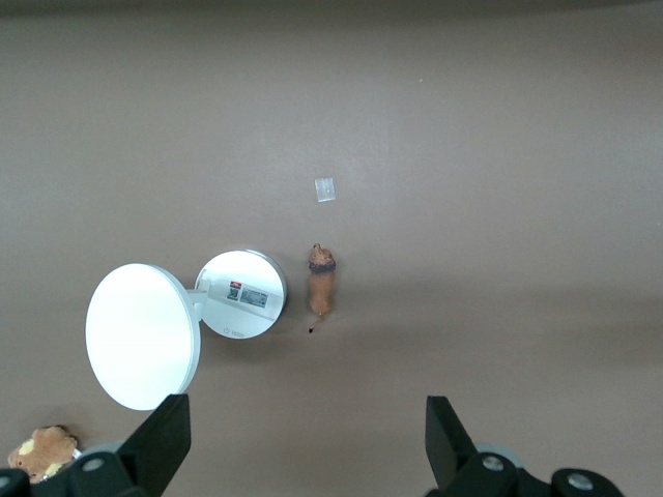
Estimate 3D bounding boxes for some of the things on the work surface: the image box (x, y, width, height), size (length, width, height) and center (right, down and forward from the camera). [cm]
brown toy animal: [309, 243, 27, 89]; [11.1, 3.1, 7.4]; [-1.2, 4.9, 51.9] cm

